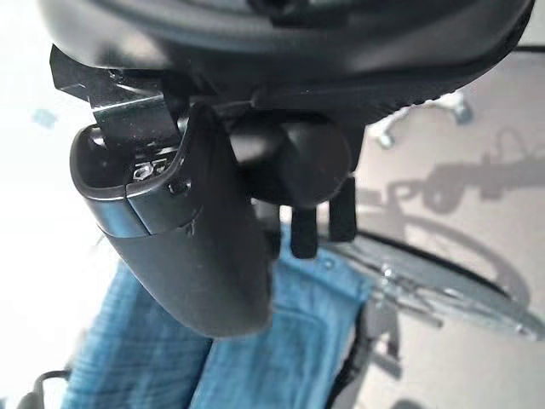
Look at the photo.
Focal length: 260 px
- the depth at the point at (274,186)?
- roughly 7.8 cm
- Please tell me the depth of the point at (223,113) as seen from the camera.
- roughly 6.7 cm
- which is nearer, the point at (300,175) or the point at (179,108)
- the point at (179,108)
